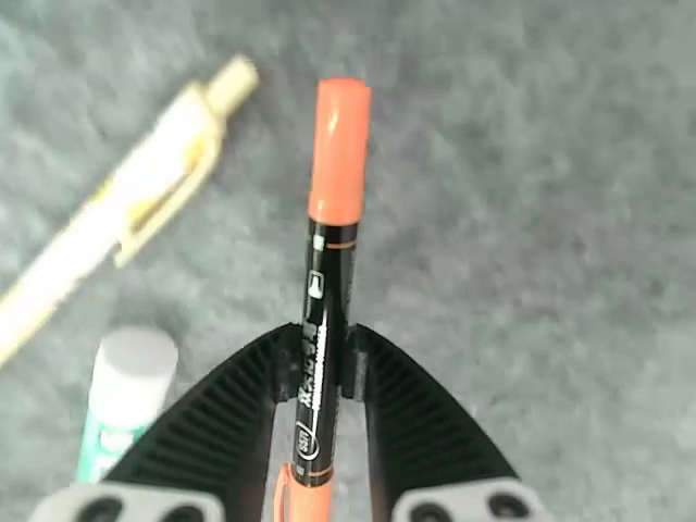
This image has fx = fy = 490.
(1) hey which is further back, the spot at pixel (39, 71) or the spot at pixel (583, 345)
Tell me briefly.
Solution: The spot at pixel (583, 345) is farther.
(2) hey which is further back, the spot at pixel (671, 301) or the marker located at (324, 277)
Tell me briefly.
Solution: The spot at pixel (671, 301) is farther.
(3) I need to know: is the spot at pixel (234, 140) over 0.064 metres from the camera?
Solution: Yes
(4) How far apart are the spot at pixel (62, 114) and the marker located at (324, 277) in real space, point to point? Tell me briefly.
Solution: That's roughly 0.068 metres.
